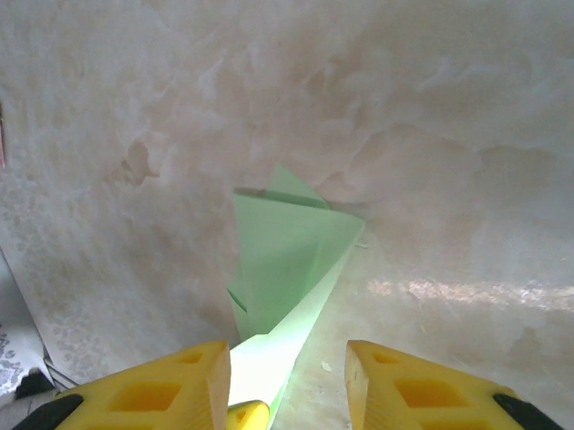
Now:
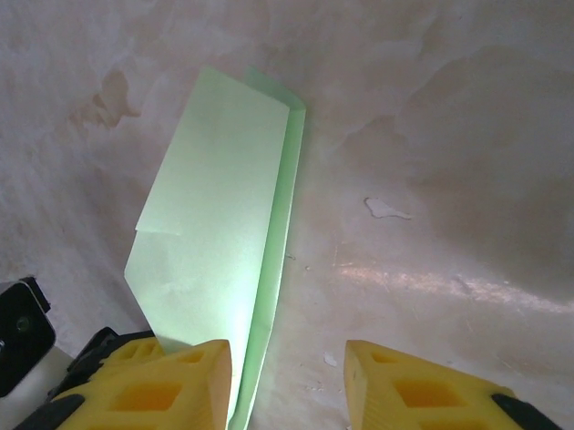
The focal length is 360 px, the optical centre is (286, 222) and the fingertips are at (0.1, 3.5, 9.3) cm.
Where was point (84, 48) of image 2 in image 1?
[112, 125]
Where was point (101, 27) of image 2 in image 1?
[125, 110]
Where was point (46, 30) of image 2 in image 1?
[82, 112]
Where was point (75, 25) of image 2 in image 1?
[104, 109]
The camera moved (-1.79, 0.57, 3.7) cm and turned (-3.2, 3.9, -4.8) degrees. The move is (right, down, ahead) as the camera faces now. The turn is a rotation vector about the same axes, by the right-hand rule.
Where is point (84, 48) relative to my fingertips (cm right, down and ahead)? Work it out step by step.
In image 1: (112, 125)
Lens distortion: small
Without the rotation = (112, 125) rotated by (3.2, -3.9, 4.8) degrees = (87, 83)
Shift in y = 83 - 48 = 35 px
Pixels from centre = 83 - 222 = -139 px
Depth = (focal length * move down - pixels from centre * move ahead) / shift = (360 * 0.57 - (-139) * 3.7) / 35 = (205.2 - (-514.3)) / 35 = 719.5 / 35 = 20.6 cm
Right of the camera ≈ -11.8 cm
Down from the camera ≈ -10.1 cm
Offset = (right, down, depth) - fingertips = (-11.8, -10.1, 20.6) - (0.1, 3.5, 9.3) = (-11.9, -13.6, 11.3) cm
Between the fingers? no
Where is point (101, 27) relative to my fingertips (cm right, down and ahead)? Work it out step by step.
In image 1: (125, 110)
Lens distortion: small
Without the rotation = (125, 110) rotated by (3.2, -3.9, 4.8) degrees = (102, 68)
Shift in y = 68 - 27 = 41 px
Pixels from centre = 68 - 222 = -154 px
Depth = (focal length * move down - pixels from centre * move ahead) / shift = (360 * 0.57 - (-154) * 3.7) / 41 = (205.2 - (-569.8)) / 41 = 775 / 41 = 18.9 cm
Right of the camera ≈ -9.8 cm
Down from the camera ≈ -10.4 cm
Offset = (right, down, depth) - fingertips = (-9.8, -10.4, 18.9) - (0.1, 3.5, 9.3) = (-9.9, -13.9, 9.6) cm
Between the fingers? no
